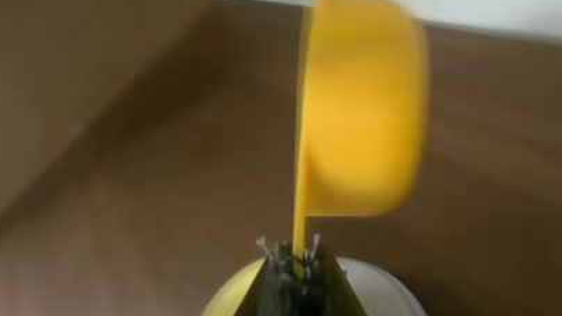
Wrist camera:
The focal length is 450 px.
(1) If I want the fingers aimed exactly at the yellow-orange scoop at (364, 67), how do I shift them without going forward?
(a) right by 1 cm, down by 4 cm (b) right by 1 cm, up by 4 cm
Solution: b
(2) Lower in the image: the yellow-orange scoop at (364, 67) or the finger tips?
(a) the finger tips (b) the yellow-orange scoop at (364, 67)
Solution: a
